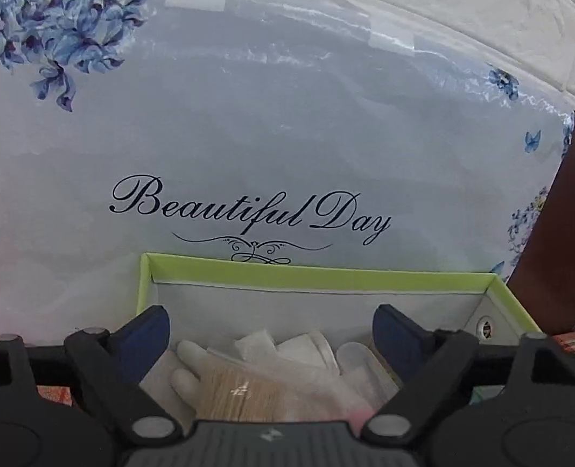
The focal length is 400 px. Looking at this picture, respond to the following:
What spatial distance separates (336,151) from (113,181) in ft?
0.420

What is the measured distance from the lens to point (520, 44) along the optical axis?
0.238 meters

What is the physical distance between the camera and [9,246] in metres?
0.211

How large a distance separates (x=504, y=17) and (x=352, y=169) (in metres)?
0.164

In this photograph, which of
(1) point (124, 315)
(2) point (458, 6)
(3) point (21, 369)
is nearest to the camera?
(3) point (21, 369)

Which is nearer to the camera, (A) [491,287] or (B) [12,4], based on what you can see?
(B) [12,4]

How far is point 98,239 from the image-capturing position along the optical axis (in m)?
0.224

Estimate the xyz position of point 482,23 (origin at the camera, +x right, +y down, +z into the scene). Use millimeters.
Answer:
(137, -142, 224)

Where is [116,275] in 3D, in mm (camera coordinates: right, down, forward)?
(-110, 28, 241)

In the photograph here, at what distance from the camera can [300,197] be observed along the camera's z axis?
23.7 cm

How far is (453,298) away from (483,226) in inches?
2.60

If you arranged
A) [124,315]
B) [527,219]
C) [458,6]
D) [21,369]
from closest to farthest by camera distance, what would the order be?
[21,369] → [458,6] → [124,315] → [527,219]

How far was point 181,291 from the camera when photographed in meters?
0.254

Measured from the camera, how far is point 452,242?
28.7 cm

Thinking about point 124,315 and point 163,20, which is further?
point 124,315

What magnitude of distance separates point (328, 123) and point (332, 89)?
0.019m

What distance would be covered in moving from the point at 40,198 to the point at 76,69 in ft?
0.259

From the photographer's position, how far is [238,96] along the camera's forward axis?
19.8 centimetres

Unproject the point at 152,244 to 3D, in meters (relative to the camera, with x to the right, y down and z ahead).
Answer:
(-0.082, 0.007, 0.234)

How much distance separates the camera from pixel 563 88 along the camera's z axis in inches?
10.45

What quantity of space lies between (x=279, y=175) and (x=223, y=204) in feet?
0.120

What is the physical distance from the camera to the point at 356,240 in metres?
0.264

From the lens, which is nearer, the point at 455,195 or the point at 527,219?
the point at 455,195
